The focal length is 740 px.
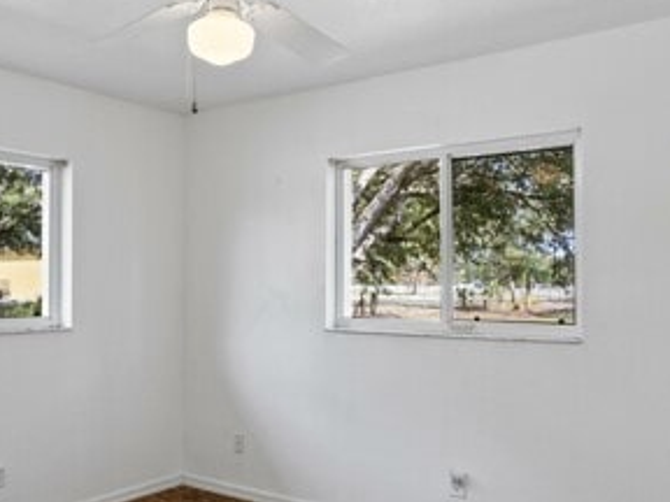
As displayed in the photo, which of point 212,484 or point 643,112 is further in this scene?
point 212,484

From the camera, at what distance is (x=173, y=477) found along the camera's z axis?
447 centimetres

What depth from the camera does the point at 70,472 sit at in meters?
3.82

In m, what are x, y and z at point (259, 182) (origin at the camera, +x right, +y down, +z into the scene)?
(-0.45, -0.39, 4.31)

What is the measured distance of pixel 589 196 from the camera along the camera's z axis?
3.34m

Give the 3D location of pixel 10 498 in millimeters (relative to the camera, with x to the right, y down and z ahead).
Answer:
(-1635, 1249, 3505)

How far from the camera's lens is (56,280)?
3.91m

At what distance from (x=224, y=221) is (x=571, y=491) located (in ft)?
7.80

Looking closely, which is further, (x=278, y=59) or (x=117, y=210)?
(x=117, y=210)

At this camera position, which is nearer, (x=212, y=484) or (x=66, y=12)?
(x=66, y=12)

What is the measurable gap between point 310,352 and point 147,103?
175cm

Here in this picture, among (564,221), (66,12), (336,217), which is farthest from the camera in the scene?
(336,217)

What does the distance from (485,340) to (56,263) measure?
227 centimetres

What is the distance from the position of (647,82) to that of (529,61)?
51cm

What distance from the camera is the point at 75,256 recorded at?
3.92 metres

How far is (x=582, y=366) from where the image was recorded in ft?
10.9

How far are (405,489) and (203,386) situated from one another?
1432mm

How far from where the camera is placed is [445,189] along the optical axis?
12.4ft

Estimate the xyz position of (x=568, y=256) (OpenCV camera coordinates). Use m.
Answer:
(1.02, 0.04, 3.46)

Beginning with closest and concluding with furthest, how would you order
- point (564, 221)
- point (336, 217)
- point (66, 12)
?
point (66, 12), point (564, 221), point (336, 217)

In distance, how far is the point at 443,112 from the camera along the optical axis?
12.2 ft

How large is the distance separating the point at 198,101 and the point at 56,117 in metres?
0.85

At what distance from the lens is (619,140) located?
3.28m
